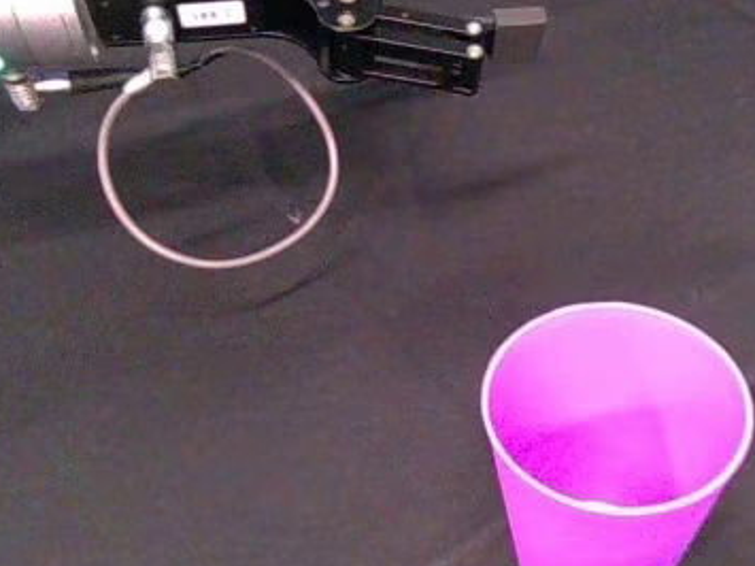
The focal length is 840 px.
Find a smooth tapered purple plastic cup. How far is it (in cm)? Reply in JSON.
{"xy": [617, 411], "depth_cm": 24.3}
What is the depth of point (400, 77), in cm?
28.8
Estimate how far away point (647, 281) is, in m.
0.346
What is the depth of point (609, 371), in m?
0.232
